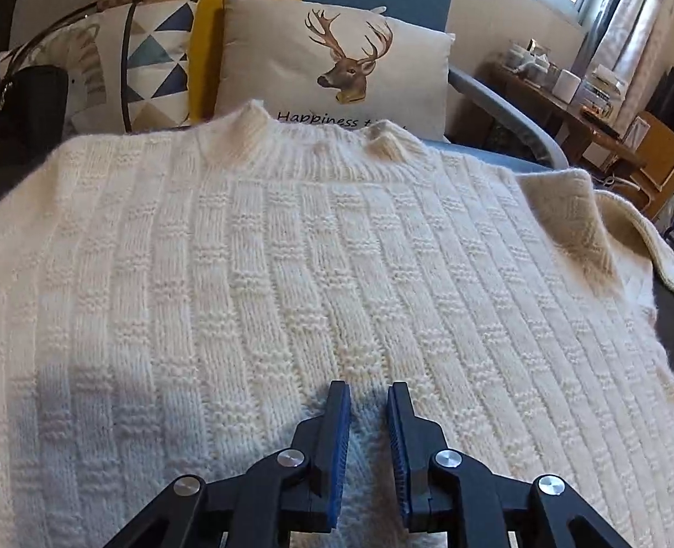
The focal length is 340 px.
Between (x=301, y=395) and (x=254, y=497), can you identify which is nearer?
(x=254, y=497)

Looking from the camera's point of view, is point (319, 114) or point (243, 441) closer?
point (243, 441)

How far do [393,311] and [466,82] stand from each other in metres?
0.75

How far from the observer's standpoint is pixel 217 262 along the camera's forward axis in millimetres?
143

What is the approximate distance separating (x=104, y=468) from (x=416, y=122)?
0.76 meters

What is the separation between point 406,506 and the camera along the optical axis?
0.06 m

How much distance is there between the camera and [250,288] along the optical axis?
138 mm

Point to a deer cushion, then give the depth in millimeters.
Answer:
[338, 71], 563 millimeters

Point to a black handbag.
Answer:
(23, 110)

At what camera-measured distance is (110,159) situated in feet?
0.54

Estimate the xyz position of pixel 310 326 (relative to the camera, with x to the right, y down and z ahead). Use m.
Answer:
(-0.010, 0.020, 0.131)

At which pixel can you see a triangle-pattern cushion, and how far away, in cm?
(150,66), 46.0 cm

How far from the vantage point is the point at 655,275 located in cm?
24.0

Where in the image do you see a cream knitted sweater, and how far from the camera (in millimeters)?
(260, 270), 145 millimeters

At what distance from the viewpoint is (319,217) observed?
17.6 cm

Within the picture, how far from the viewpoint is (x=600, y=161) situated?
1.00m

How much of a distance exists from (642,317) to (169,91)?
74.7 cm

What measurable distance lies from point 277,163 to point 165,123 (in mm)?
507

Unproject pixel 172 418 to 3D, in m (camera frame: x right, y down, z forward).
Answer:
(-0.055, 0.046, 0.095)

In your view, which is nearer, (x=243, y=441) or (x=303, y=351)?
(x=243, y=441)

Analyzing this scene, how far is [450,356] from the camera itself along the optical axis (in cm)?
13.3
